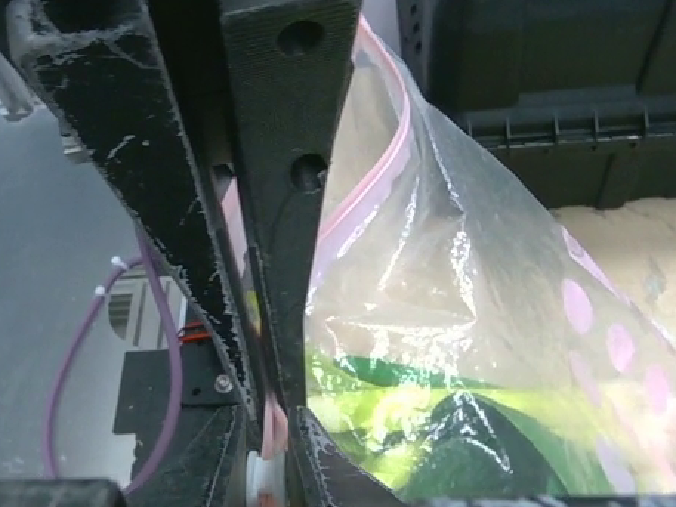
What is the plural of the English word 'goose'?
Geese
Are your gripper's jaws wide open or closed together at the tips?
Closed together at the tips
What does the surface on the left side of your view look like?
It is a smooth, plain grey surface.
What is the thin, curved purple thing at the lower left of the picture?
A purple cable
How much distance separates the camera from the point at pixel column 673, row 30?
Roughly 0.373 m.
